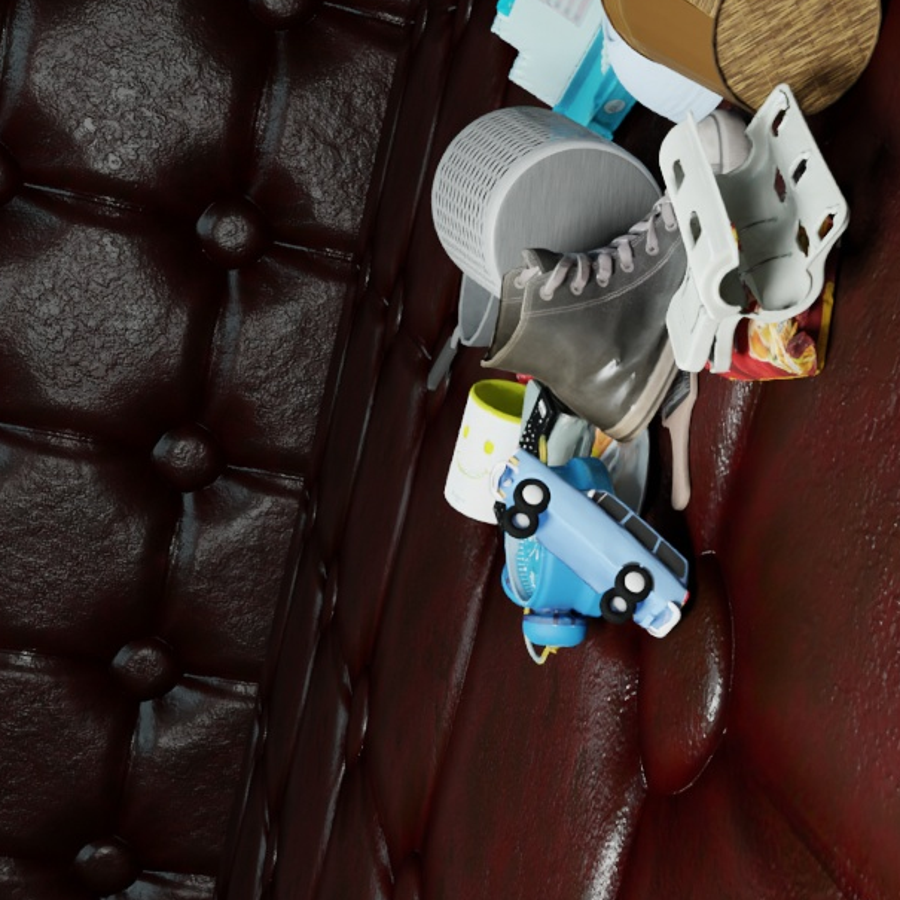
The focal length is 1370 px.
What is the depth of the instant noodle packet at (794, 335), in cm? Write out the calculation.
Opposite edges: (824, 265), (823, 367)
Physical span parallel to the image plane ≈ 5.9 cm
Span in pixels = √((824 - 823)² + (367 - 265)²) = 102 px
Distance = focal length · physical span / span in pixels = 1370 · 5.9 / 102 = 79.2 cm
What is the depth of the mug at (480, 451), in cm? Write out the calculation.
Opposite edges: (503, 379), (467, 517)
Physical span parallel to the image plane ≈ 12.9 cm
Span in pixels = √((503 - 467)² + (517 - 379)²) = 143 px
Distance = focal length · physical span / span in pixels = 1370 · 12.9 / 143 = 123.6 cm
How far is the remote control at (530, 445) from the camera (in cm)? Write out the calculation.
Opposite edges: (551, 393), (506, 535)
Physical span parallel to the image plane ≈ 12.0 cm
Span in pixels = √((551 - 506)² + (535 - 393)²) = 149 px
Distance = focal length · physical span / span in pixels = 1370 · 12.0 / 149 = 110.3 cm
